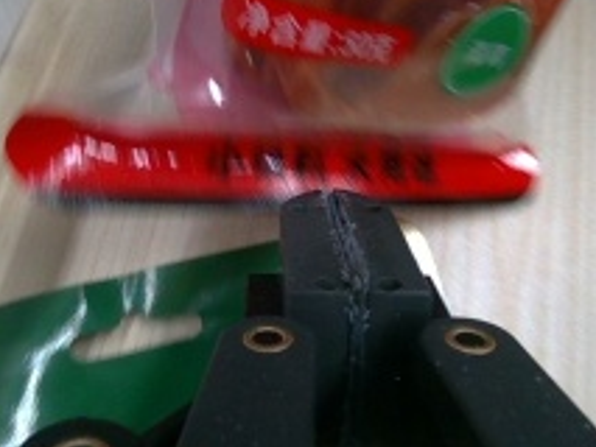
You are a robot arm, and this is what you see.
Need depth of point (270, 236) from the camera. -> around 133 mm
Need depth of point (544, 138) from the camera. -> around 152 mm
Need depth of point (169, 384) from the camera. -> around 113 mm
Need depth of point (65, 12) from the camera. -> around 147 mm
Need depth of point (57, 303) from the camera. -> around 117 mm
Need depth of point (230, 194) from the camera. -> around 120 mm
